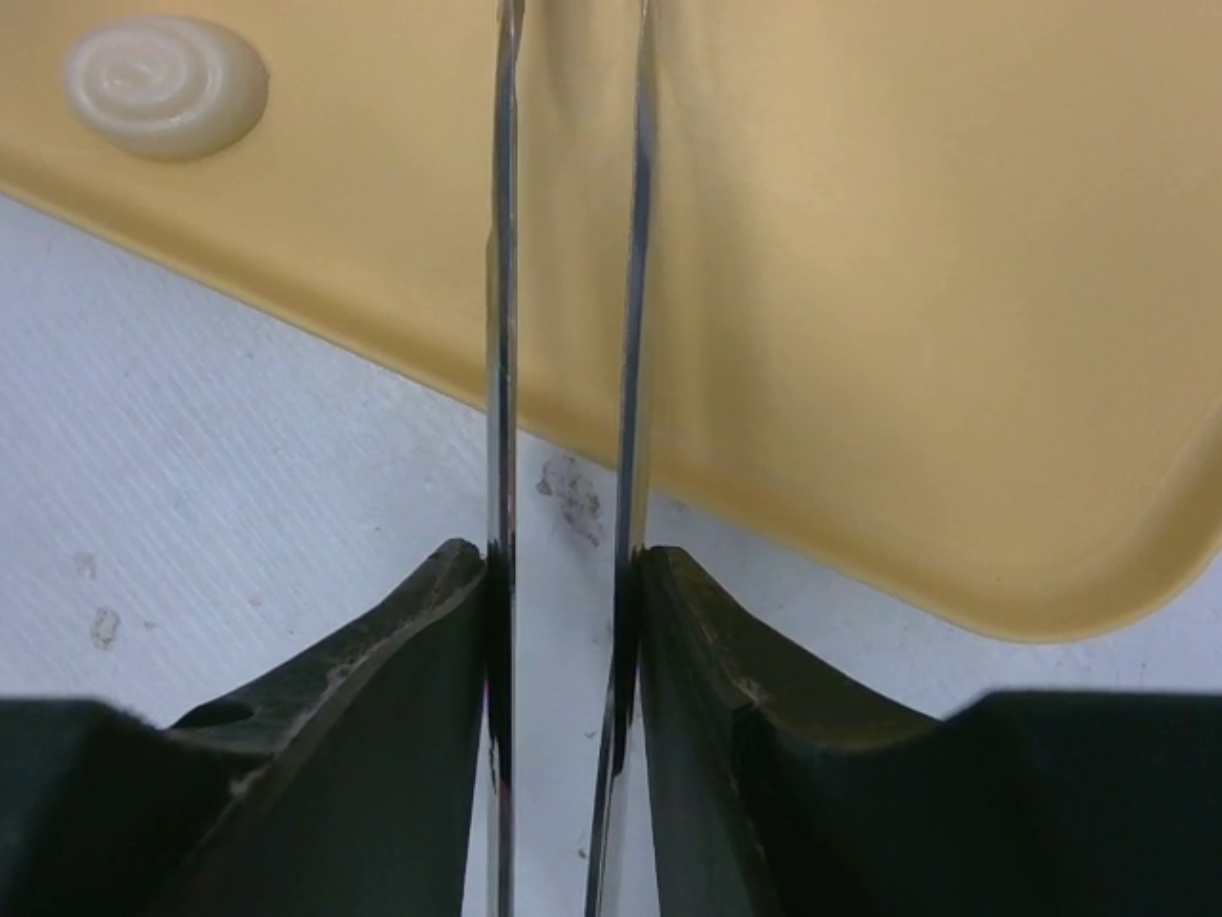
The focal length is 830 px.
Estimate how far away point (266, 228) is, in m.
0.173
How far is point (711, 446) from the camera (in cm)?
17.5
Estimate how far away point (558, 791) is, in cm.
20.2
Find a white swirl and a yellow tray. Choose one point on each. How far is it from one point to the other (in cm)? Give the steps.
White swirl: pixel (165, 71), depth ≈ 15.5 cm
Yellow tray: pixel (1026, 256), depth ≈ 16.0 cm
Difference across the image ≈ 16.9 cm
Depth difference = 16.0 − 15.5 = 0.5 cm
Total distance = √(difference across the image² + depth difference²) = √(16.9² + 0.5²) = 16.9 cm
